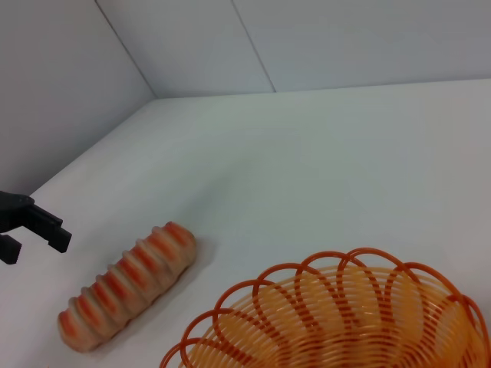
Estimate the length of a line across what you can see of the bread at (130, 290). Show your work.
True size ≈ 5.6 cm
Edges: (108, 266), (146, 308)
Apparent size = √((146 − 108)² + (308 − 266)²) = 57 px
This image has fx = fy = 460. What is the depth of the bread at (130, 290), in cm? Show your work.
Distance = focal length × true size ÷ apparent size = 460 × 5.6 ÷ 57 = 45.2 cm
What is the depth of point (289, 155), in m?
0.55
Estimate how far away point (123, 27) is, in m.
1.01
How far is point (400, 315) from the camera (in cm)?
28.2
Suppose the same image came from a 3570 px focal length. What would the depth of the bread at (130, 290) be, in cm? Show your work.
Distance = focal length × true size ÷ apparent size = 3570 × 5.6 ÷ 57 = 350.7 cm
